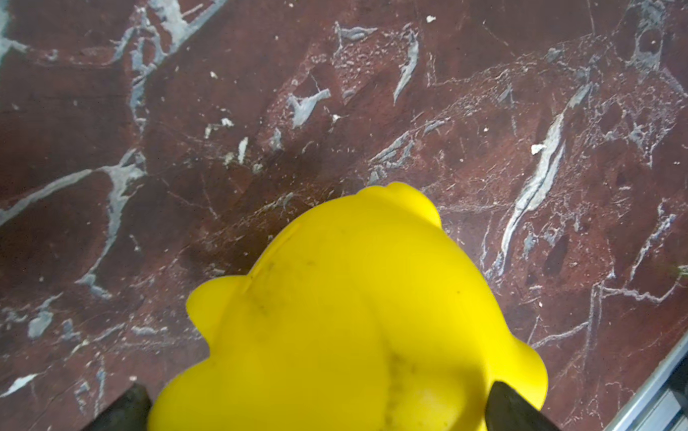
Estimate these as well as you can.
The spot at pixel column 37, row 320 appears at a camera distance of 5.7 inches.
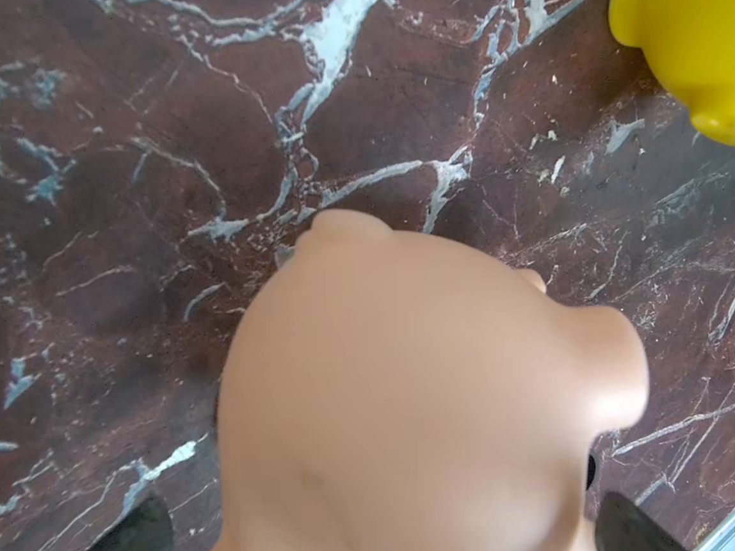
The spot at pixel column 558, row 150 appears at a camera distance of 7.5 inches.
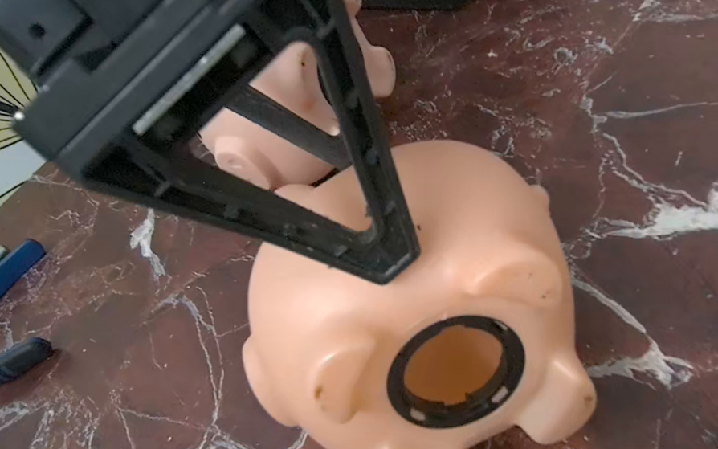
The spot at pixel column 608, row 382 appears at a camera distance of 8.0 inches.
